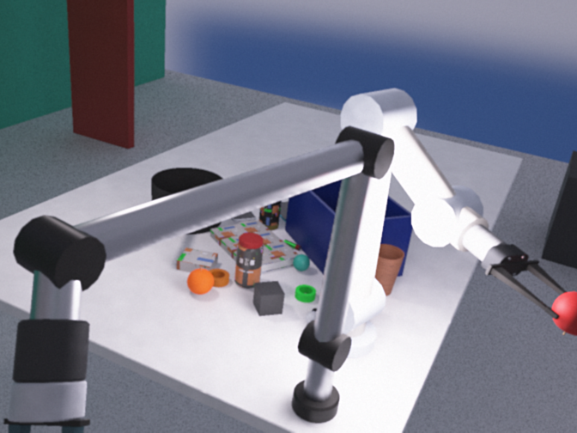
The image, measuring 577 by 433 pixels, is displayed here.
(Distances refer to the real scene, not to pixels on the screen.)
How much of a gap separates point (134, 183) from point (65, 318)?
4.286ft

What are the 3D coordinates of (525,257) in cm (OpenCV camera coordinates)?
(39.7, 6.9, 100.4)

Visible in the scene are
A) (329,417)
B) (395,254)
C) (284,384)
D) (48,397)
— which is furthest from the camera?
(395,254)

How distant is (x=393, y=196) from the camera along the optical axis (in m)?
2.004

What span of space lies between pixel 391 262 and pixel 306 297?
0.689ft

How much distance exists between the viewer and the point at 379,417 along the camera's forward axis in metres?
1.068

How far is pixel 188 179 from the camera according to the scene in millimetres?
1744

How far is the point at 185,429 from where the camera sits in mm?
2108

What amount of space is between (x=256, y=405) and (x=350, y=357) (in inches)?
9.26

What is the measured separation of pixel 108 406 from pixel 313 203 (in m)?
1.205

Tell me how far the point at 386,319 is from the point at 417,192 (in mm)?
387

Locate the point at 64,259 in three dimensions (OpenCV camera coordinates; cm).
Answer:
(-22.3, 4.2, 60.1)

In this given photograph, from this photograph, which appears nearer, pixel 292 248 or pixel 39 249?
pixel 39 249

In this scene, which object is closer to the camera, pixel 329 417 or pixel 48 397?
pixel 48 397

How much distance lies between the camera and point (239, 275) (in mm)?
1384

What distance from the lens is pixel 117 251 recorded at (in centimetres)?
65.5

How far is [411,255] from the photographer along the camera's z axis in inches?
64.40

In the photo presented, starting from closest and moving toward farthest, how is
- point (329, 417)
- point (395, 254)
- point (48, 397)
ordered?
point (48, 397), point (329, 417), point (395, 254)

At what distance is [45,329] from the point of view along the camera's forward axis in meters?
0.588

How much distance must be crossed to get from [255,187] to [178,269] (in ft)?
2.431

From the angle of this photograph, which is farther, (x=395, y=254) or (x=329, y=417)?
(x=395, y=254)

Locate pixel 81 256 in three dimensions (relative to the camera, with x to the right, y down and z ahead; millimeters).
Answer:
(-212, 41, 619)

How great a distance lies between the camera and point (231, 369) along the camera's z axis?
3.738 ft
